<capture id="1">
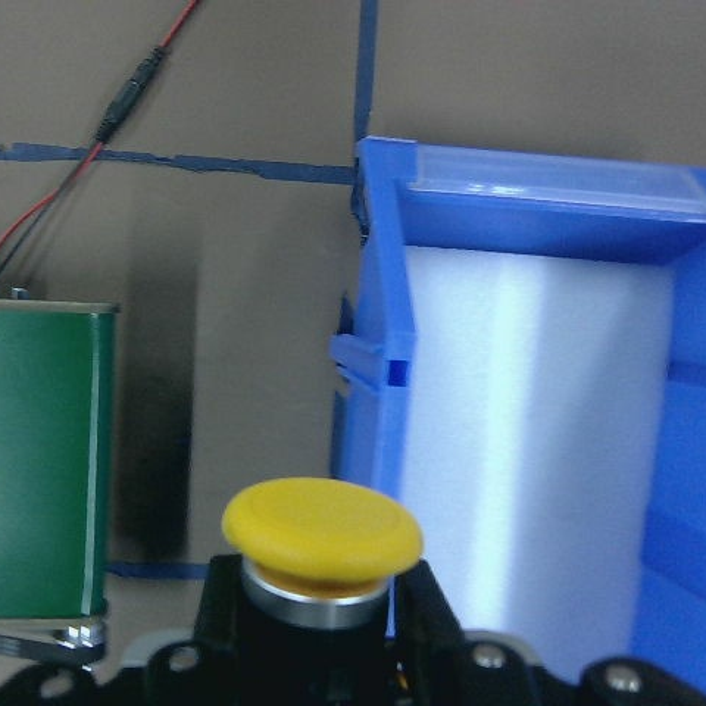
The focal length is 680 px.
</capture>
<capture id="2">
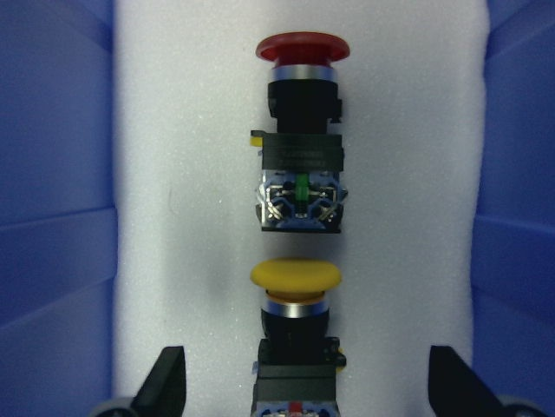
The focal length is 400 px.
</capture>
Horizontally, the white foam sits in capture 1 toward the right.
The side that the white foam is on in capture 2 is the left.
